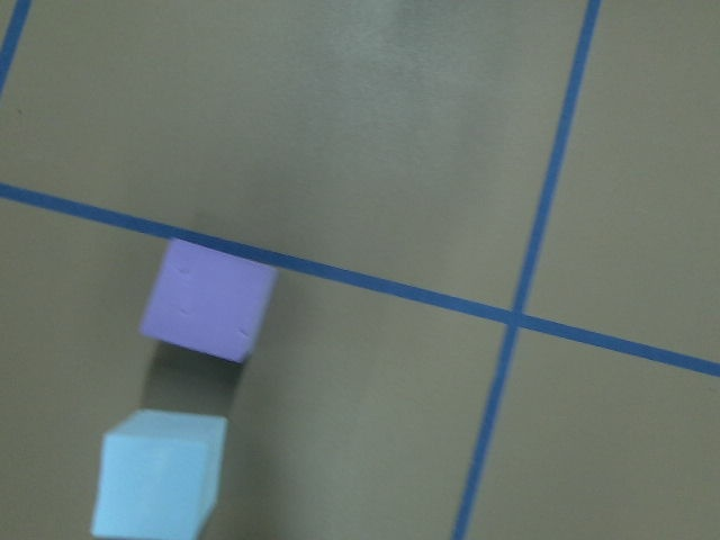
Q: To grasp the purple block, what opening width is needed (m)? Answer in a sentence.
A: That'd be about 0.067 metres.
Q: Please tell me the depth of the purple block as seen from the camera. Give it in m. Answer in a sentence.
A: The depth is 0.309 metres.
